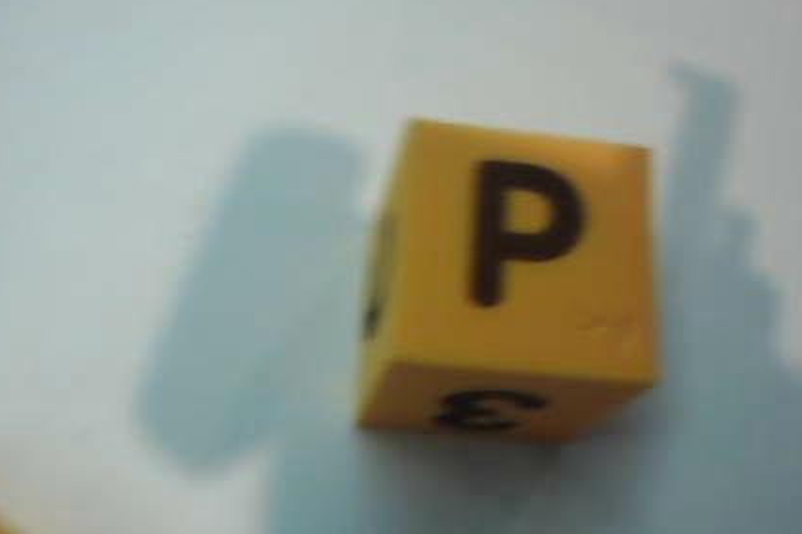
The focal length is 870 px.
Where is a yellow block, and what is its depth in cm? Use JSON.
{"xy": [510, 318], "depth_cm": 15.8}
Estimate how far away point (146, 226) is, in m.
0.209
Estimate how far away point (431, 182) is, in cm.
16.6
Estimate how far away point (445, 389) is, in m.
0.170
